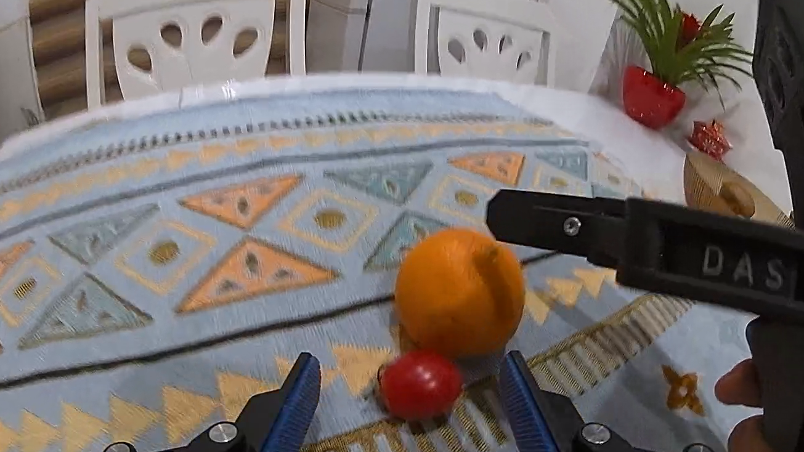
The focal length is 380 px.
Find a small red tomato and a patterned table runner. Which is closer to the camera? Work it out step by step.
Small red tomato: pixel (420, 393), depth ≈ 13.6 cm
Patterned table runner: pixel (98, 253), depth ≈ 16.7 cm
Comparison: 13.6 < 16.7
Closer: small red tomato
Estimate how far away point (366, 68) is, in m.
1.057
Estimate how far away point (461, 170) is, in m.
0.291
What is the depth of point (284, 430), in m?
0.083
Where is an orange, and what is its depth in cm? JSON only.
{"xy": [459, 292], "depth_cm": 14.6}
